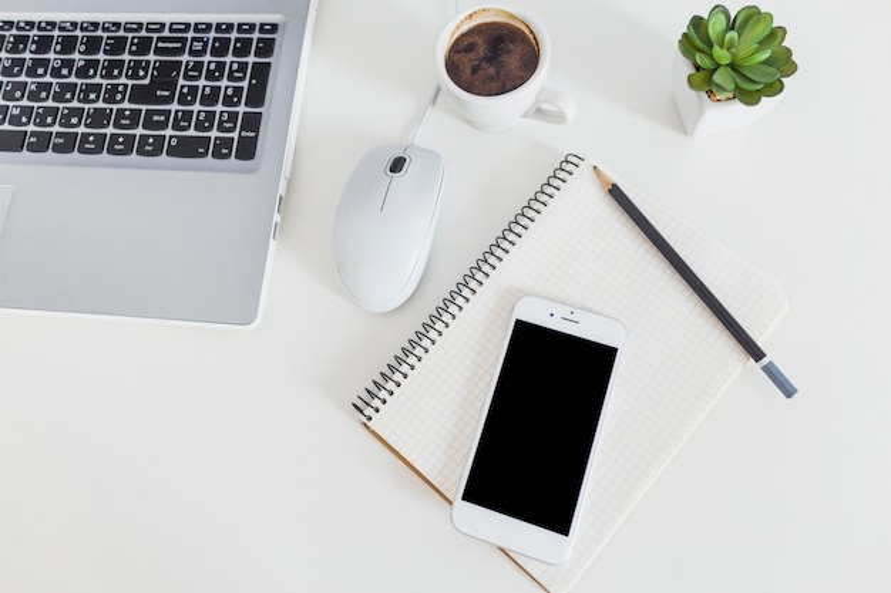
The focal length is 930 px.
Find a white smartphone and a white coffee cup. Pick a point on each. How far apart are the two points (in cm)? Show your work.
White smartphone: at (540, 431), depth ≈ 56.0 cm
White coffee cup: at (510, 100), depth ≈ 55.8 cm
Offset across the image ≈ 20.0 cm
Depth offset = 56.0 - 55.8 = 0.2 cm
Straight-line distance = √(offset across the image² + depth offset²) = √(20.0² + 0.2²) = 20.0 cm
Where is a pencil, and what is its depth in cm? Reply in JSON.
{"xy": [699, 286], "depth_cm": 57.2}
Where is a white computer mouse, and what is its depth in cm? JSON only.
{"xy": [387, 223], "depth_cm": 57.7}
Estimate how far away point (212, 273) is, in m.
0.607
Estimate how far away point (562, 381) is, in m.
0.569
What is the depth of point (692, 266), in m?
0.581
